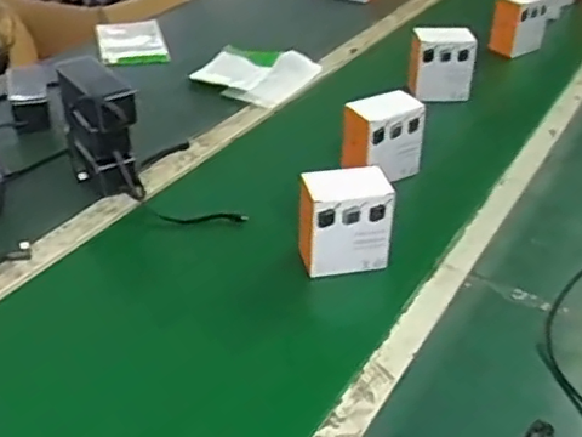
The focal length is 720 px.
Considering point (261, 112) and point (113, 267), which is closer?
point (113, 267)

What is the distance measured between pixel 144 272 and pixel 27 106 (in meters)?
0.308

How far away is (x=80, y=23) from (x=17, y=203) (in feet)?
4.559

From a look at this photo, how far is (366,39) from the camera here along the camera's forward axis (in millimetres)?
1447

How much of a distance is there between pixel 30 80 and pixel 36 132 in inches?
3.17

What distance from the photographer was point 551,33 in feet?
5.284

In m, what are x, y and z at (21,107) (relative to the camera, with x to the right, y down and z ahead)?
(-0.397, -0.164, 1.102)

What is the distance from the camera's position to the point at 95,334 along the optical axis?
108.3 centimetres

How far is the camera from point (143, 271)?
3.416 feet

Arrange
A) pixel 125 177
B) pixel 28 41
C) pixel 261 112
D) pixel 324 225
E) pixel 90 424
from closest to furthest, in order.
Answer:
pixel 324 225
pixel 125 177
pixel 90 424
pixel 261 112
pixel 28 41

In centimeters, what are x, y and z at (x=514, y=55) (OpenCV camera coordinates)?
(46.6, -34.0, 148.5)

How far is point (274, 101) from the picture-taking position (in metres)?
1.318

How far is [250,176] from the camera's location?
36.50 inches

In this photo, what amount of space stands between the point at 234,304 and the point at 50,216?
0.273m

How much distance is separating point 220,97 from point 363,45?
35.0 centimetres

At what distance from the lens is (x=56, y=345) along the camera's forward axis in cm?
108.5

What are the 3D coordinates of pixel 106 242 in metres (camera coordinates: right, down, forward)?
(-0.256, 0.033, 1.027)

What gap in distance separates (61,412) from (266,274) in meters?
0.391

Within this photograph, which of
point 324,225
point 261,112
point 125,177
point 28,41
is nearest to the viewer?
point 324,225

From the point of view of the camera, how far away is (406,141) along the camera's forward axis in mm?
1017

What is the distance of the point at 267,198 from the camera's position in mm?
935

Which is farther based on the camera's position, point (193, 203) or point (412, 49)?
point (412, 49)

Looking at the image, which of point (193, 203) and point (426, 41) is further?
point (426, 41)
